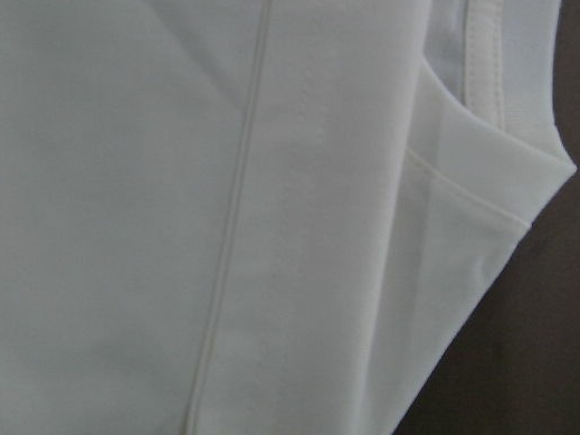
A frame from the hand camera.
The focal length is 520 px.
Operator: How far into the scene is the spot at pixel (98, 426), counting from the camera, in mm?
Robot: 144 mm.
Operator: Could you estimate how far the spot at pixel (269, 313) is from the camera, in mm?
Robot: 147 mm.
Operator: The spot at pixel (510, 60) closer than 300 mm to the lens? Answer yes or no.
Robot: Yes.
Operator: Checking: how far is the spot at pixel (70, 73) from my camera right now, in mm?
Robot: 140 mm.
